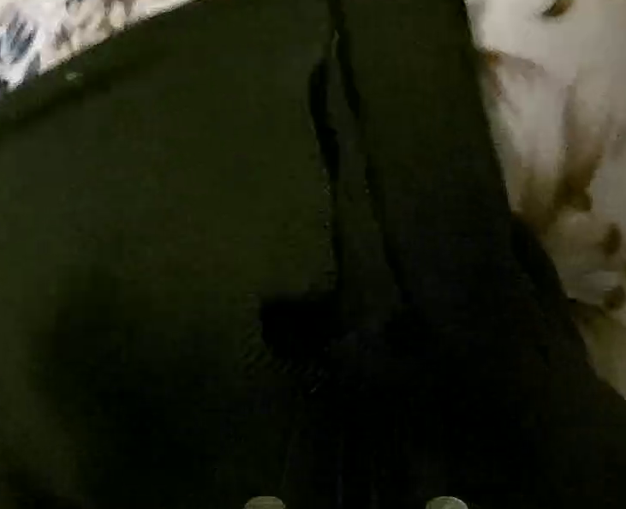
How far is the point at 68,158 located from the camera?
0.698 feet

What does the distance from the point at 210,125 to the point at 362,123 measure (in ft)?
0.190

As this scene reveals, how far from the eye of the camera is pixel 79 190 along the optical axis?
20.7 centimetres

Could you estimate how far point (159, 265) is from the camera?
7.39 inches

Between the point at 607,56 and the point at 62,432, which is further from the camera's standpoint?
the point at 62,432

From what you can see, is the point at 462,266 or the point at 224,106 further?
the point at 224,106

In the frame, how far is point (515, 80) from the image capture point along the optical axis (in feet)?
0.549

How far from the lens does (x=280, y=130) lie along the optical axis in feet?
0.593

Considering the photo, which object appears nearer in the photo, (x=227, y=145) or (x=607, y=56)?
(x=607, y=56)

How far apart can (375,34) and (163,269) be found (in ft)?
0.378

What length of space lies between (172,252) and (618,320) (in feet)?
0.500

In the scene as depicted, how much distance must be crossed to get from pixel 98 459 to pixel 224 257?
0.314 ft

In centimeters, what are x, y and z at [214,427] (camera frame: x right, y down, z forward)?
(-3.4, 5.9, 17.3)

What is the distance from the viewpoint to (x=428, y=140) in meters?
0.167

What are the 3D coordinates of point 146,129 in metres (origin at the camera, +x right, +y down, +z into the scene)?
(-0.067, -0.050, 0.200)

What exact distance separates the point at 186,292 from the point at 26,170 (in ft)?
0.369

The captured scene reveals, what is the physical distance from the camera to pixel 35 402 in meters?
0.199

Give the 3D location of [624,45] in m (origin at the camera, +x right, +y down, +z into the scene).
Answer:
(0.106, -0.073, 0.148)

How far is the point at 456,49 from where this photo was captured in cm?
17.4

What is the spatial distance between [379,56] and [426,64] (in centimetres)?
1.7

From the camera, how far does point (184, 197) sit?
189 mm
